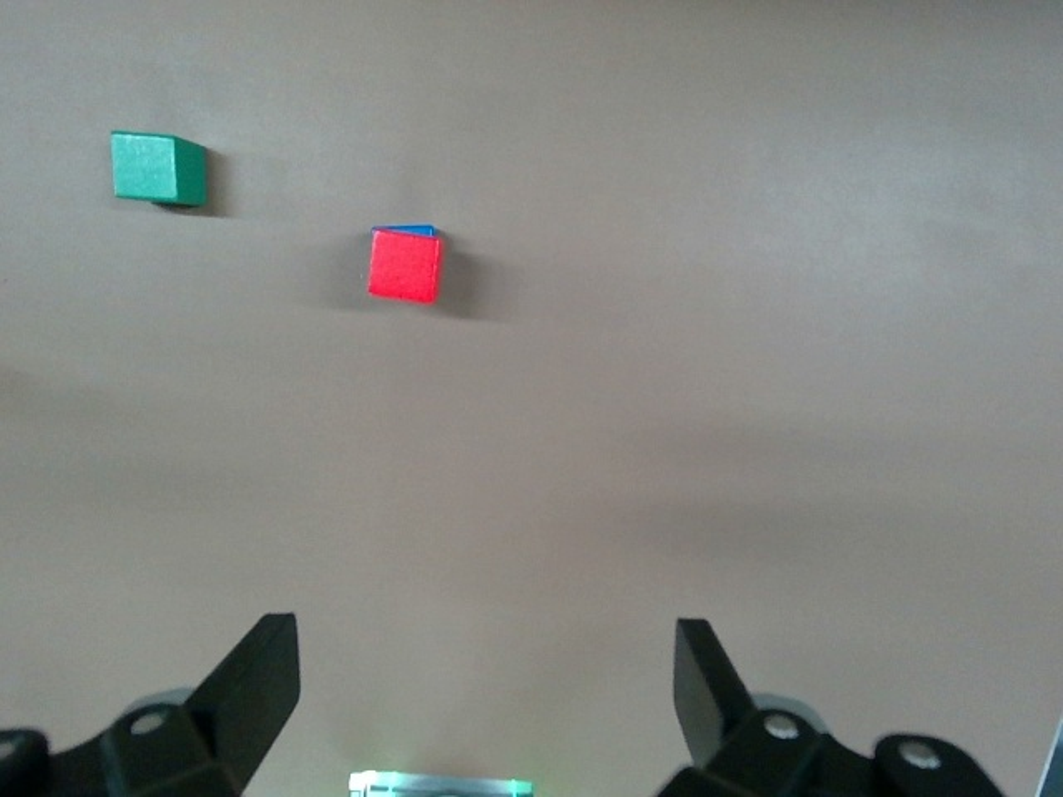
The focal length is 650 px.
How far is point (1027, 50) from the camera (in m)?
0.559
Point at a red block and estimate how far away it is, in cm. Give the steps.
Location: (404, 258)
Edges: (371, 262), (438, 270)
Span in pixels = √((438 - 371)² + (270 - 262)²) = 67 px
True span ≈ 5.2 cm
Distance from the camera = focal length · true span / span in pixels = 650 · 5.2 / 67 = 50.4 cm
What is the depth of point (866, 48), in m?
0.552
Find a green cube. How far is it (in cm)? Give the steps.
Location: (156, 166)
Edges: (156, 202), (161, 135)
Span in pixels = √((161 - 156)² + (202 - 135)²) = 67 px
True span ≈ 5.0 cm
Distance from the camera = focal length · true span / span in pixels = 650 · 5.0 / 67 = 48.5 cm
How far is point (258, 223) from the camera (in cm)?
55.7
